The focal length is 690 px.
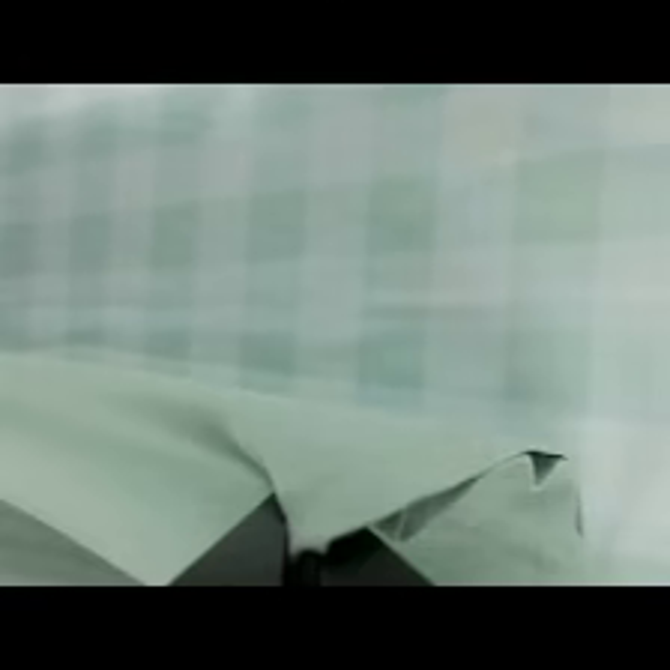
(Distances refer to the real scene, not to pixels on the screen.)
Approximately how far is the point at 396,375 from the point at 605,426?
0.107m

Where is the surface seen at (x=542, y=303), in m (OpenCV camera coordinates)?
(0.123, -0.034, 0.336)

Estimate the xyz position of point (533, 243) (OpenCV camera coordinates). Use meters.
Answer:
(0.121, -0.064, 0.340)

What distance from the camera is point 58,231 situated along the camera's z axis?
1.682ft

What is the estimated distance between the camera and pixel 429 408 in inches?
14.25

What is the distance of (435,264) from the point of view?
0.365 metres

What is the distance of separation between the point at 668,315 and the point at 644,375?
0.029 meters

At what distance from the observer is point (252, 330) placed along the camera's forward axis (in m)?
0.424

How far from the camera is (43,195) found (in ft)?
1.726

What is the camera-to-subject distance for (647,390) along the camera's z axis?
31.0 cm

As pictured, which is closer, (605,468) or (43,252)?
(605,468)

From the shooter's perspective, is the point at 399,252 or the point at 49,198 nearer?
the point at 399,252

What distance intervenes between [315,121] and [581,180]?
159 millimetres

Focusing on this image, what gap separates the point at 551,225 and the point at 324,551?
0.246 meters

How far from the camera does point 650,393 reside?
309 millimetres

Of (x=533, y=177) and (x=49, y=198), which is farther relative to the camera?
(x=49, y=198)

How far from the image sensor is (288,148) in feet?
1.375

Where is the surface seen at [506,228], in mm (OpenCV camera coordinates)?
(109, -73, 348)

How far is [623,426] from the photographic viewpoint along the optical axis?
12.35 inches

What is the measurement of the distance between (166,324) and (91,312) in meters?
0.070

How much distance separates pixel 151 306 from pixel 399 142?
0.642 feet
